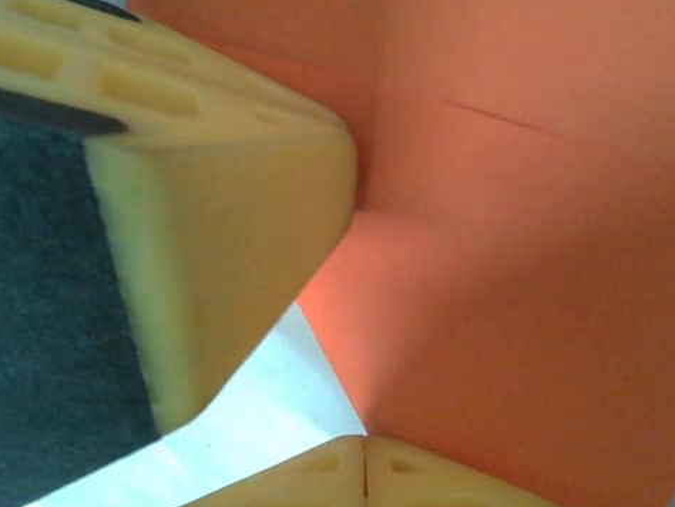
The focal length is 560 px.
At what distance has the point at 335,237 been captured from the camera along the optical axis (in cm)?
7.7

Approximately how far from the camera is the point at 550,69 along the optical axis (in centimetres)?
6.2

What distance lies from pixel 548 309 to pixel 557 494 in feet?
0.091

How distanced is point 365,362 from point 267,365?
0.024 m

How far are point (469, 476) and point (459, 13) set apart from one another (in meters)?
0.060

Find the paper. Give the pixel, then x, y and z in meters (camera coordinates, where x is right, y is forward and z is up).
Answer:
(573, 232), at (0.028, 0.066, 0.002)

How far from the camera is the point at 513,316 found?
0.073 m

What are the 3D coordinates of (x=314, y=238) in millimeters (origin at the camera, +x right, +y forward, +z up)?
(-3, 72, 2)

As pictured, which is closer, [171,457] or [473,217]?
[473,217]

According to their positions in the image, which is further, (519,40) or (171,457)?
(171,457)

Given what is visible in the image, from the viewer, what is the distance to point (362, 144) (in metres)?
0.078

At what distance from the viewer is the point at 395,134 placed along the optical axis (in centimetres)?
7.5

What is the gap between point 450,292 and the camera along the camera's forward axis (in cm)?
7.7

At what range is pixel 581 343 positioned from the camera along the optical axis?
6.9 centimetres

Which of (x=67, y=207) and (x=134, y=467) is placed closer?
(x=67, y=207)

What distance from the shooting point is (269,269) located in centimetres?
6.4

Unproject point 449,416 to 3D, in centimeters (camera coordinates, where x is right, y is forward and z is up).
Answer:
(1.7, 8.3, -2.4)

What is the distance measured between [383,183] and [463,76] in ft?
0.059
